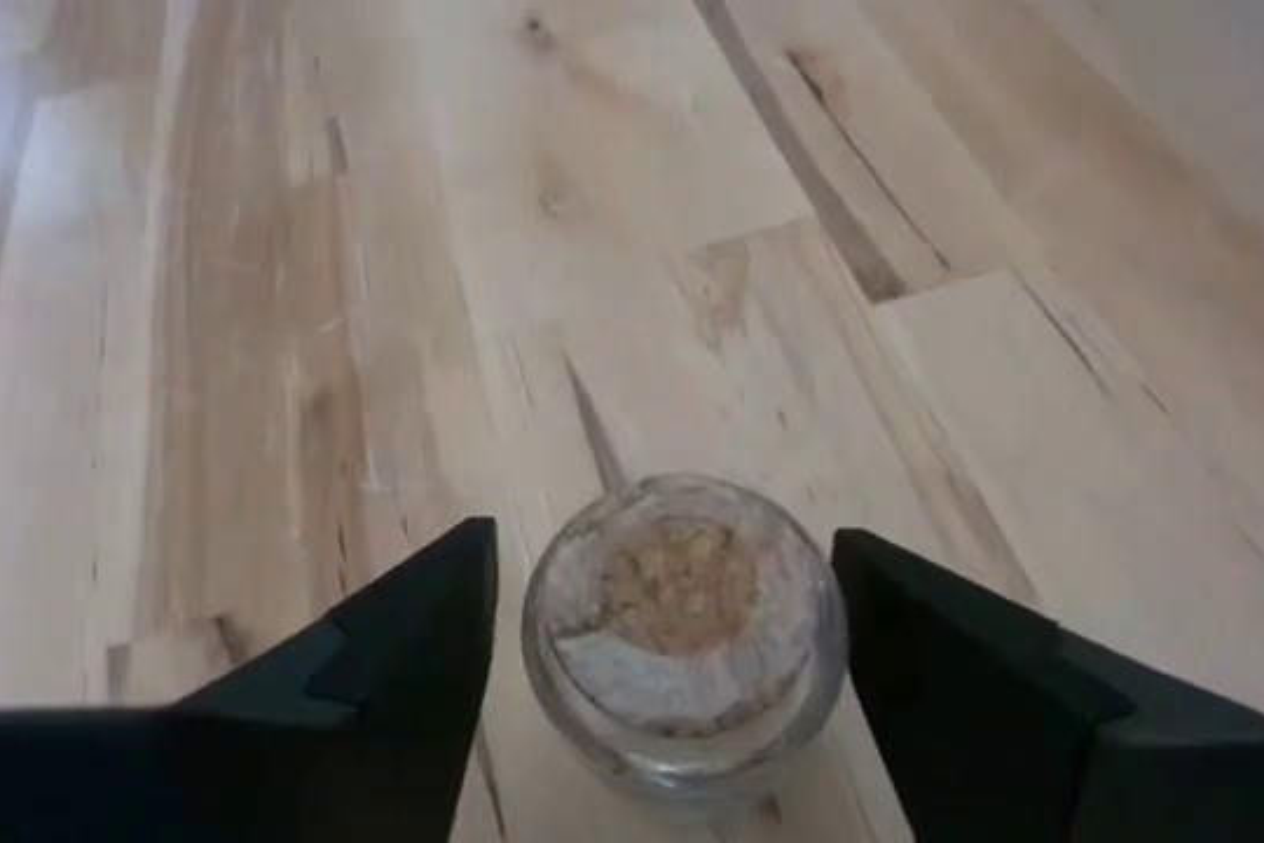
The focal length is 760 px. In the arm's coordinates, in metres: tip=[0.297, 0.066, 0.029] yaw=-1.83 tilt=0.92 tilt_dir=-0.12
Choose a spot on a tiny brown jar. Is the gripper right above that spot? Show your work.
Tiny brown jar: pixel (677, 614)
Going straight down, the gripper lands at: (672, 557)
Error right in the picture ≈ 0.001 m
Error up in the picture ≈ -0.012 m
Picture right, in the arm's axes = (cos(yaw), sin(yaw)) = (cos(-1.83), sin(-1.83)) = (-0.256, -0.967)
Picture up, in the arm's axes = (-sin(yaw), cos(yaw)) = (0.967, -0.256)
Move = error right × picture right + error up × picture up = 0.001 × (-0.256, -0.967) + (-0.012) × (0.967, -0.256) = (-0.012, 0.002) m
New position = tip + move = (0.297, 0.066) + (-0.012, 0.002) = (0.285, 0.068) m
Distance to move = √((-0.012)² + 0.002²) = 0.012 m
Lined up (within 0.02 m)? 0.012 < 0.02, so yes
